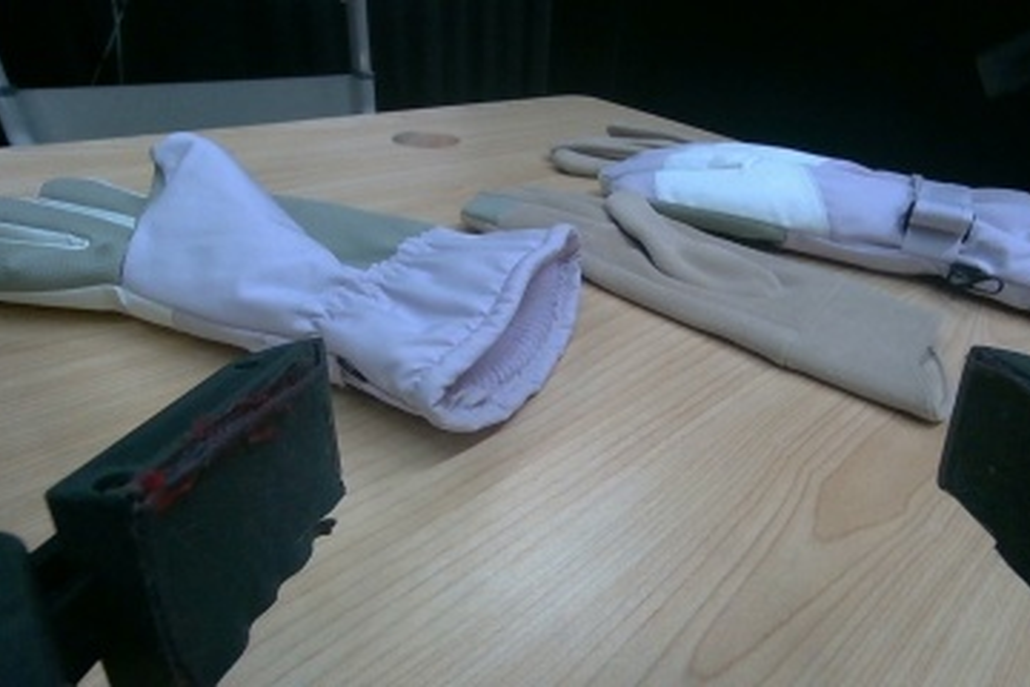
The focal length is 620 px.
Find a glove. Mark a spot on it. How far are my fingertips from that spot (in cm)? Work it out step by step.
Where the fingertips would meet: pixel (634, 385), depth ≈ 11.4 cm
Glove: pixel (796, 313), depth ≈ 26.9 cm
Forward = object depth - fingertip depth = 26.9 - 11.4 = 15.5 cm
Right of the fingertips ≈ 8.4 cm
Down from the fingertips ≈ -2.1 cm
Distance = √(forward² + right² + down²) = √(15.5² + 8.4² + (-2.1)²) = 17.8 cm
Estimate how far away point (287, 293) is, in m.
0.20
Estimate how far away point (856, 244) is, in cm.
32.3
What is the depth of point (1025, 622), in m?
0.16
